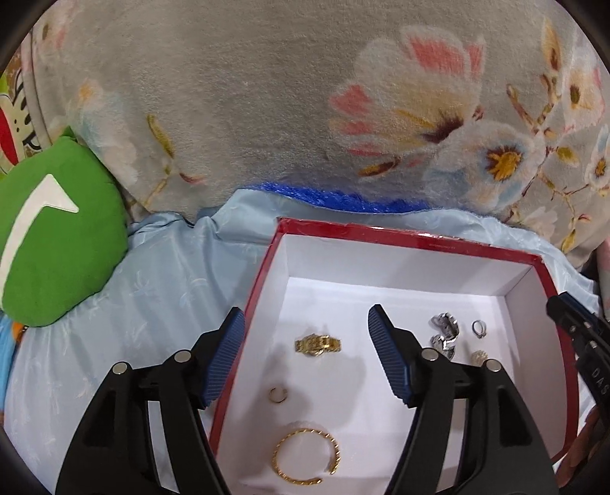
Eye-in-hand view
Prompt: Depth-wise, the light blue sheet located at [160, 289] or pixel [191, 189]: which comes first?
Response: The light blue sheet located at [160, 289]

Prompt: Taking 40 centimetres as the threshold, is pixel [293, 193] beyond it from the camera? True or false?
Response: False

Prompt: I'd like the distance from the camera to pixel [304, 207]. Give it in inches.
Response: Approx. 11.0 inches

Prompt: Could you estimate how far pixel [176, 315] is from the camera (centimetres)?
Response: Approx. 23.3 centimetres

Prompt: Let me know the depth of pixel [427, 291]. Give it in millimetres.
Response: Approx. 256 millimetres

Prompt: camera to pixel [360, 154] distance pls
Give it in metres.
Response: Approx. 0.271 metres

